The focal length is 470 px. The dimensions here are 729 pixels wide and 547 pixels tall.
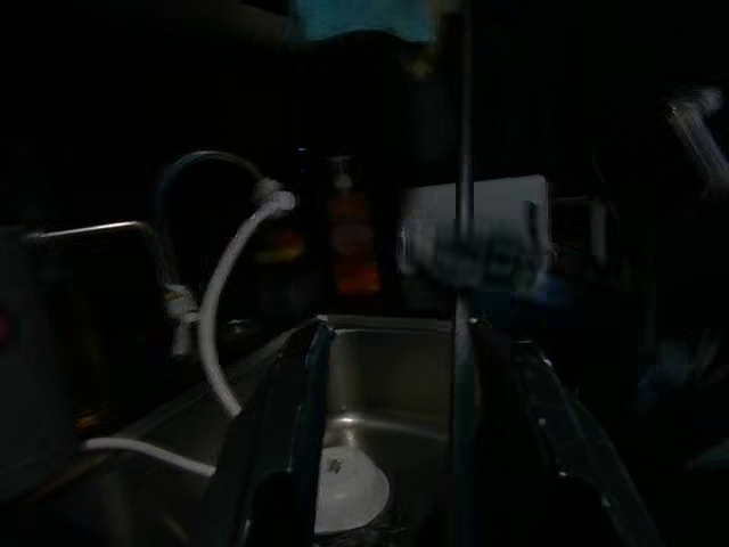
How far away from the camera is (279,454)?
2.59 inches

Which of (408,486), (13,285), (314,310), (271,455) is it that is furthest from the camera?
(314,310)

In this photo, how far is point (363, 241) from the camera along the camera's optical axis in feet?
2.963

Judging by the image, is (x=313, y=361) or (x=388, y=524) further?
(x=388, y=524)

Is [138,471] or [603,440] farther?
[138,471]

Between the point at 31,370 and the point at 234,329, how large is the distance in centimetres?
32.0

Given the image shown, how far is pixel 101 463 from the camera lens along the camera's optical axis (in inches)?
19.48

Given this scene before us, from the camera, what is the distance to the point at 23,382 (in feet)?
1.484

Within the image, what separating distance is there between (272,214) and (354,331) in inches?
9.45

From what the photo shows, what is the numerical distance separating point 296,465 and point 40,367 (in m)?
0.519

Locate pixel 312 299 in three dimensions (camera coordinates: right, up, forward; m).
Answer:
(-0.107, -0.059, 0.897)

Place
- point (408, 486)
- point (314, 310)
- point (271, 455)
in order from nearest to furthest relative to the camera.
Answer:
point (271, 455) → point (408, 486) → point (314, 310)

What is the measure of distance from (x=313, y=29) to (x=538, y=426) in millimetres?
634

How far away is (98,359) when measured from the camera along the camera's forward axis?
0.565 metres

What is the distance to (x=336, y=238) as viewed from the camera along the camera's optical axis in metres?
0.902

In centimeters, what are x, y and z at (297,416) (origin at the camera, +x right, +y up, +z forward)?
(-1.1, -2.3, 7.2)

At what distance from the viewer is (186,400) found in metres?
0.588

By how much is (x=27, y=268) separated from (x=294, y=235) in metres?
0.444

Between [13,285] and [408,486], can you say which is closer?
[13,285]

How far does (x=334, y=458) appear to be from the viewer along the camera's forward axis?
66.7 centimetres

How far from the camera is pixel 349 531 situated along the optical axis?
1.852 feet

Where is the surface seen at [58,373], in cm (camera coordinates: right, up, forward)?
(-32.7, -11.1, 48.7)

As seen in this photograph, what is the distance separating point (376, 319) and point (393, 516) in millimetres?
317
